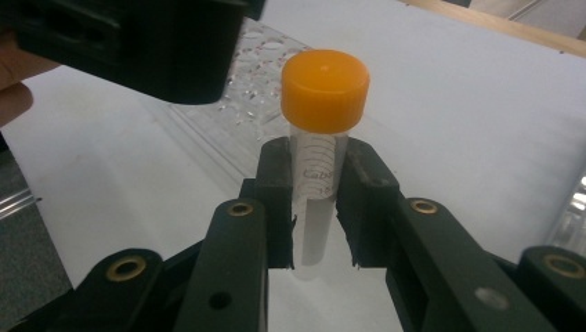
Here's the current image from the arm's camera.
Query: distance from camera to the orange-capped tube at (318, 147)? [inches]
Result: 2.7 in
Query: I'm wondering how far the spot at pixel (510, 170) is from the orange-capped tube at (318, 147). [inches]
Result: 8.9 in
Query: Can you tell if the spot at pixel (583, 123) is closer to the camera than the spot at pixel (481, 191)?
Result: No
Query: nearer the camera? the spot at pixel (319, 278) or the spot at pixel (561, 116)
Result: The spot at pixel (319, 278)
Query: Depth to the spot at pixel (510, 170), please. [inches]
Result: 9.0 in
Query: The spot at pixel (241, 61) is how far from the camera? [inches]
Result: 8.3 in
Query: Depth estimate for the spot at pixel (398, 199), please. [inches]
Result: 3.0 in
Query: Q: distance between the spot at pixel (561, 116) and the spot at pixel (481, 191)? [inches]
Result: 5.2 in
